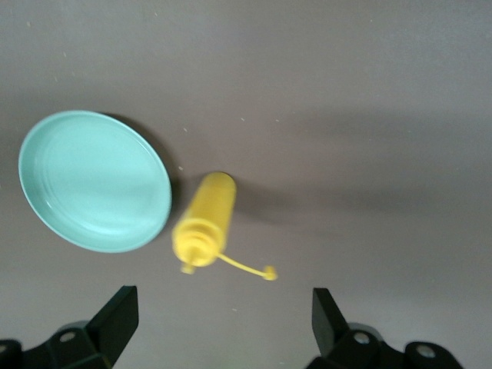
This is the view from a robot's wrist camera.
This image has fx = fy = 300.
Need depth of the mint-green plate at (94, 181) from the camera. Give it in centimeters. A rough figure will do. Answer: Depth: 41 cm.
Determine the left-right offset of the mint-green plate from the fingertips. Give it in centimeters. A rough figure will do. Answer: Approximately 20 cm to the left.
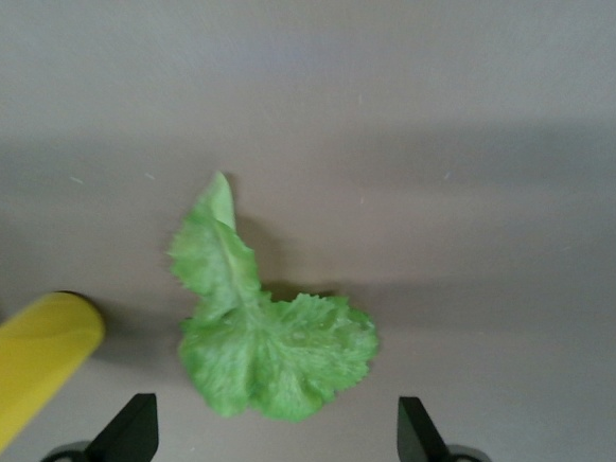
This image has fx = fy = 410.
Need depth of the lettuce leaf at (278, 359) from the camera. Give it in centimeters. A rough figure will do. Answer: Depth: 26 cm.
